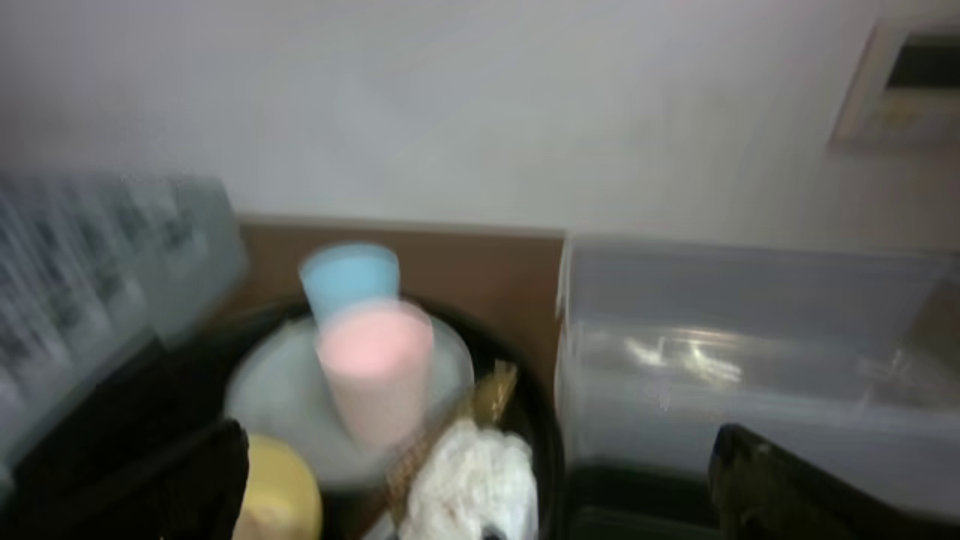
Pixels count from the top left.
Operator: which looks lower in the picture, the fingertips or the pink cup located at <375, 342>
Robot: The fingertips
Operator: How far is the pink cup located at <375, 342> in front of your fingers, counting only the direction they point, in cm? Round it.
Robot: Around 23 centimeters
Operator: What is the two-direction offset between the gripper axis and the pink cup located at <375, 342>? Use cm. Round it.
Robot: 7 centimeters to the left; 12 centimeters down
